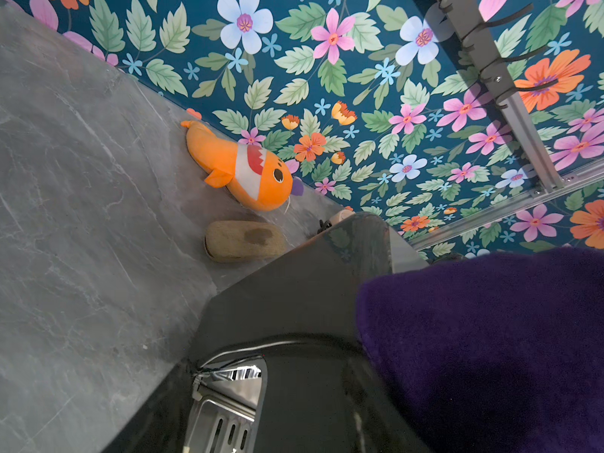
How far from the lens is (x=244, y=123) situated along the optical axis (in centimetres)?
54.2

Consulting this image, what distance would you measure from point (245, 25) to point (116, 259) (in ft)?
1.285

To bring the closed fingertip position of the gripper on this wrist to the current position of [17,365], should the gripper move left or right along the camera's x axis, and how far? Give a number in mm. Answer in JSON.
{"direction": "left", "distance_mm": 248}

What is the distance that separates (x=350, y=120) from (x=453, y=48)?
198mm

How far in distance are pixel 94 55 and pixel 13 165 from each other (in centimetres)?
24.7

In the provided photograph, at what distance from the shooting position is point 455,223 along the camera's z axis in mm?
917

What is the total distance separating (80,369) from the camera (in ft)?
0.752

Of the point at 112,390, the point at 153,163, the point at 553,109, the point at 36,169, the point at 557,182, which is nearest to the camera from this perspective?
the point at 112,390

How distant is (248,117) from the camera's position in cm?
53.3

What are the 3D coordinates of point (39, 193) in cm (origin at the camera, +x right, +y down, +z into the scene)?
(-30.8, -3.7, 26.0)

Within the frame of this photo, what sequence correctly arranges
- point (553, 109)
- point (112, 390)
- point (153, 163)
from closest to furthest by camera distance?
1. point (112, 390)
2. point (153, 163)
3. point (553, 109)

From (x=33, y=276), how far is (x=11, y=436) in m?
0.131

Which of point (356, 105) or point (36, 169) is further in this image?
point (356, 105)

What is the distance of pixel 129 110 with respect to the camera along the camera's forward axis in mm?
389

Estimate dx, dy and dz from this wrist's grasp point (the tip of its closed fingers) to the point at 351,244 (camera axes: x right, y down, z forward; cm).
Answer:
(4.6, -3.9, 9.3)

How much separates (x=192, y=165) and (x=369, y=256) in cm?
37.6

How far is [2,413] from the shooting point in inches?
7.22

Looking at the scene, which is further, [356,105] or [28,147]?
[356,105]

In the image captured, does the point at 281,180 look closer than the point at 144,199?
No

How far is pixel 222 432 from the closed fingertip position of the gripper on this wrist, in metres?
0.252

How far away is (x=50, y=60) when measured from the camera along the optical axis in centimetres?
33.1

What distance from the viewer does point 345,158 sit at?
652 mm

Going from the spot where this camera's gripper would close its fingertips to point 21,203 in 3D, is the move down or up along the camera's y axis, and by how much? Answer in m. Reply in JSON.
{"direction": "up", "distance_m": 0.076}

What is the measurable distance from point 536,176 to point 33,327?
106.0cm

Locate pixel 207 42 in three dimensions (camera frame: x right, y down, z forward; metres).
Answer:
(-0.163, -0.295, 0.415)

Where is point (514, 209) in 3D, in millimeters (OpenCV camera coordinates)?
(610, -46, 819)

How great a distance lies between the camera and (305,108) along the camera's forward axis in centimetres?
53.5
